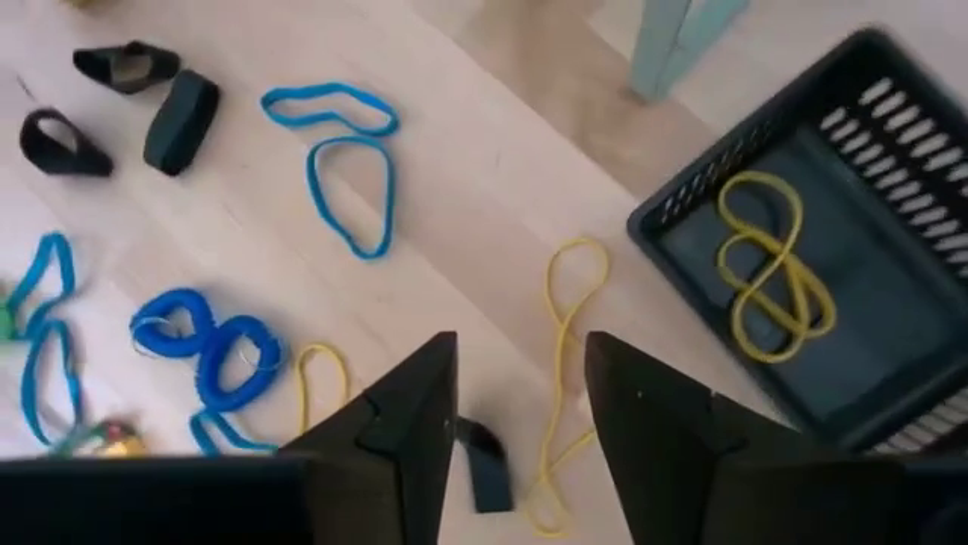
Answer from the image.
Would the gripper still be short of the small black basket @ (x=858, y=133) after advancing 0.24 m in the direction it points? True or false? false
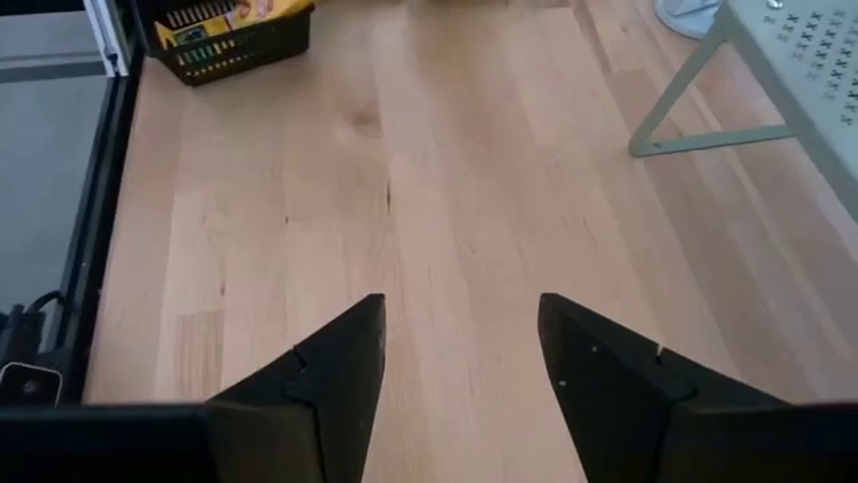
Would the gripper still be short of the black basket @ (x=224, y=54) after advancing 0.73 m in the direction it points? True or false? false
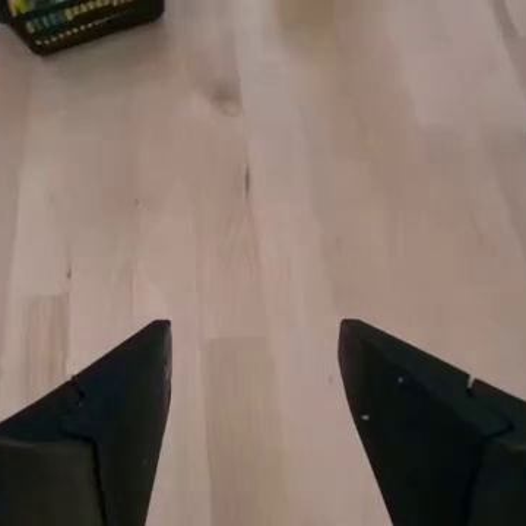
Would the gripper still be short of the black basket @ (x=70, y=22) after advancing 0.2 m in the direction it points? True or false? true
